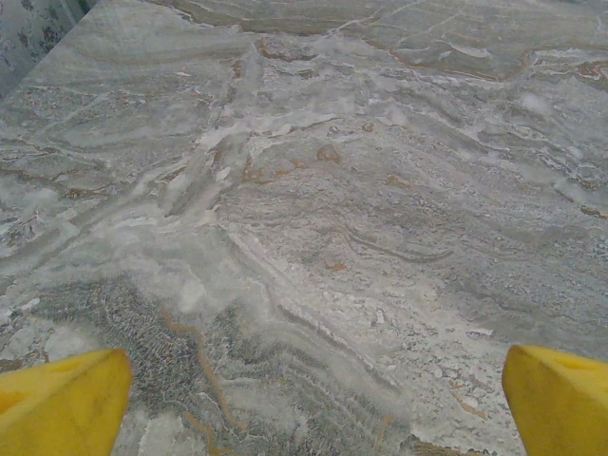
(1) Looking at this photo, what's the depth of the surface at (256,161)? I need it in centimetres.
Solution: Around 21.7 centimetres.
(2) Let me know the depth of the surface at (450,294). I need it in centimetres.
Solution: Around 16.3 centimetres.
(3) I want to know how far the surface at (515,49) is from the camera. I need it in centimetres.
Solution: Around 27.9 centimetres.
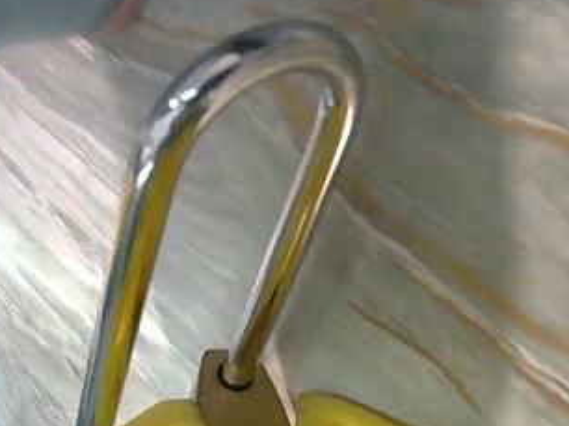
(4) Looking at this photo, what's the depth of the surface at (499,393)? I need it in centimetres.
Solution: Around 7.1 centimetres.
(5) Let me know the depth of the surface at (244,138). I need it in centimetres.
Solution: Around 8.4 centimetres.
(6) I want to know how far the surface at (183,119) is from the camera. I need it in centimetres.
Solution: Around 6.4 centimetres.
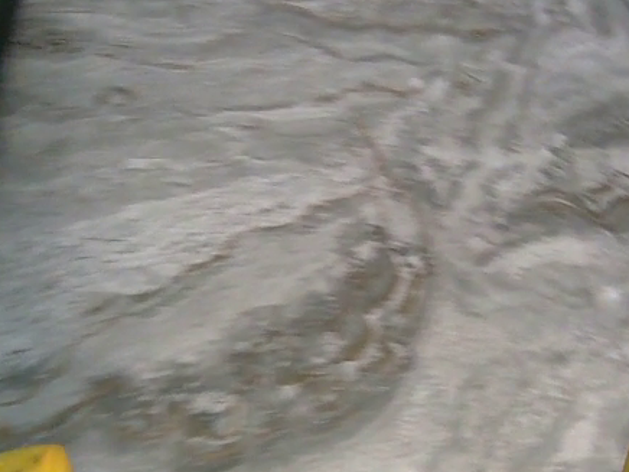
(7) Looking at this photo, what's the depth of the surface at (179,407)? I need it in centimetres.
Solution: Around 16.9 centimetres.
(8) Let me know the depth of the surface at (23,253). I need it in centimetres.
Solution: Around 19.5 centimetres.
(9) I want to know how far the surface at (33,155) is from the camera. I need it in centimetres.
Solution: Around 21.6 centimetres.
